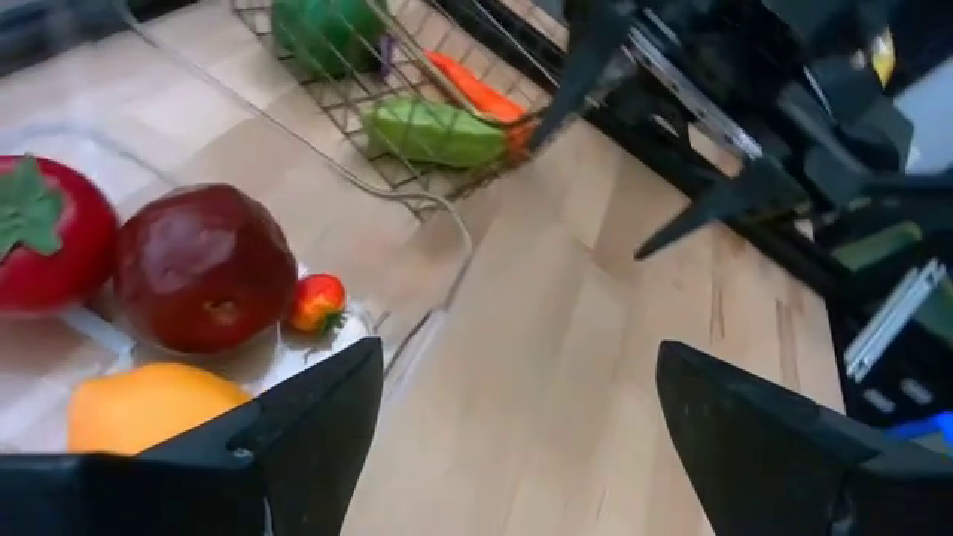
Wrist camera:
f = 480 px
Operator: Determine which of the dark red apple and the cucumber is farther from the gripper's fingertips and name it.
Robot: the cucumber
Operator: which object is farther from the fingertips, the red fruit located at <36, 237> or the carrot? just the name please.
Robot: the carrot
